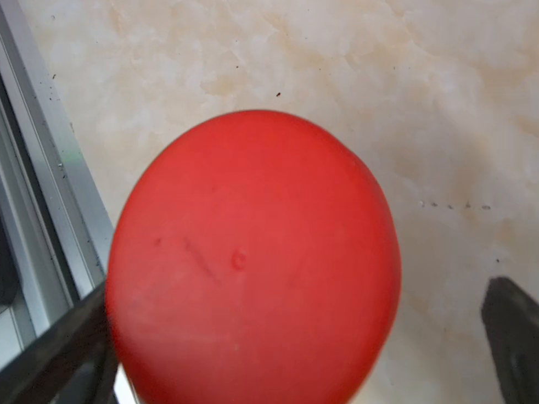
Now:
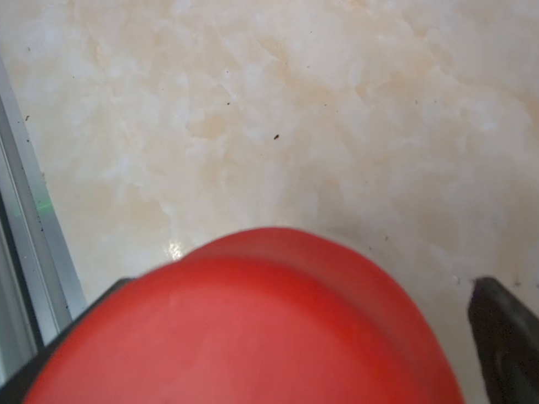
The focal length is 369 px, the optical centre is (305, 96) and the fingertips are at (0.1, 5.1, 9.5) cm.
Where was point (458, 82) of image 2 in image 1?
[427, 53]
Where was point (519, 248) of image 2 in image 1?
[470, 180]
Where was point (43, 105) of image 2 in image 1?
[69, 65]
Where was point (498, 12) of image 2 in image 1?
out of view
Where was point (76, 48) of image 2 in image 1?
[98, 17]
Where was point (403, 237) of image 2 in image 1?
[381, 173]
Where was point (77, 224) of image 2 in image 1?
[103, 165]
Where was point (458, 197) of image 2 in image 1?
[424, 141]
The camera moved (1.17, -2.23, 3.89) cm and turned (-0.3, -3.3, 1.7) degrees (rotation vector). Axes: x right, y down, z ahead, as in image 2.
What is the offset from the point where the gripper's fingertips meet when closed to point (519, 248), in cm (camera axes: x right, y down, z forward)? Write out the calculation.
Same point in image 1: (470, 180)
Lens distortion: small
Without the rotation = (470, 180) rotated by (0.3, 3.3, -1.7) degrees = (498, 175)
Parallax in y = 175 - 248 = -73 px
Pixels from centre = 175 - 96 = 79 px
Depth = (focal length * move down - pixels from centre * move ahead) / parallax = (369 * (-2.23) - 79 * 3.89) / (-73) = (-822.87 - 307.31) / (-73) = -1130.18 / (-73) = 15.5 cm
Right of the camera: about 9.0 cm
Down from the camera: about 6.0 cm
From the fingertips = (right, down, depth) - fingertips = (9.0, 6.0, 15.5) - (0.1, 5.1, 9.5) = (8.9, 0.9, 6.0) cm
Between the fingers? no
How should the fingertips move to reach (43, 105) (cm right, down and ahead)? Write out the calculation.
Same point in image 1: (69, 65)
Lens distortion: small
Without the rotation = (69, 65) rotated by (0.3, 3.3, -1.7) degrees = (97, 71)
Parallax in x = 97 - 43 = 54 px
Pixels from centre = 97 - 305 = -208 px
Depth = (focal length * move right - pixels from centre * move ahead) / parallax = (369 * 1.17 - (-208) * 3.89) / 54 = (431.73 - (-809.12)) / 54 = 1240.85 / 54 = 23.0 cm
Right of the camera = (x - centre x) * depth / focal length = (43 - 305) * 23.0 / 369 = -16.3 cm
Down from the camera = (y - centre y) * depth / focal length = (105 - 96) * 23.0 / 369 = 0.6 cm
From the fingertips = (right, down, depth) - fingertips = (-16.3, 0.6, 23.0) - (0.1, 5.1, 9.5) = (-16.4, -4.5, 13.5) cm
Between the fingers? no
